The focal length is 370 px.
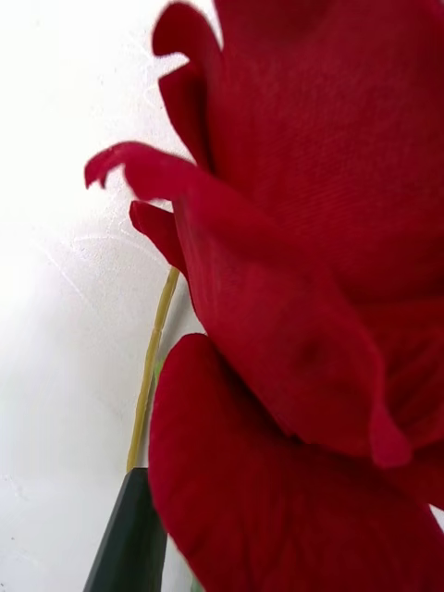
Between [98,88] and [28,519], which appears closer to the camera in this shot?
[98,88]

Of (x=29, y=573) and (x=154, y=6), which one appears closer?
(x=154, y=6)

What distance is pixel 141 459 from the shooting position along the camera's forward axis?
0.362 feet

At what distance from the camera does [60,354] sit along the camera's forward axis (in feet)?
0.361

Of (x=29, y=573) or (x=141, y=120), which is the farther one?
(x=29, y=573)

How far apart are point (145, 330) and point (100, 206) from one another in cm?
3.7

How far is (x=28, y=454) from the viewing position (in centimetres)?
11.9

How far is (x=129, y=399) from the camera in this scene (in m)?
0.108

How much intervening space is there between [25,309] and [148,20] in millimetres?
86

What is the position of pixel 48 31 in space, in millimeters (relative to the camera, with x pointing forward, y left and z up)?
(95, 45, 70)

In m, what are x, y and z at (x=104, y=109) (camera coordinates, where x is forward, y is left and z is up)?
(0.096, 0.030, 0.050)

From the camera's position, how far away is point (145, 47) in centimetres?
9.1

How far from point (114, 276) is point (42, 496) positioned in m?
0.080

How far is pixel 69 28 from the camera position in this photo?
0.309 ft

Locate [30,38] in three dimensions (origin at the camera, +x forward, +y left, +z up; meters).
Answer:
(0.097, 0.050, 0.070)

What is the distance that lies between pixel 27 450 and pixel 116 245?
7.5cm

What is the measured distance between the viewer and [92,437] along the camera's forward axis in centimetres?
11.3

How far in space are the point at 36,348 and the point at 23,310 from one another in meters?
0.012

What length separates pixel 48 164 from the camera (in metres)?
0.101

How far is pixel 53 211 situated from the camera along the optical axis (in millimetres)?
103
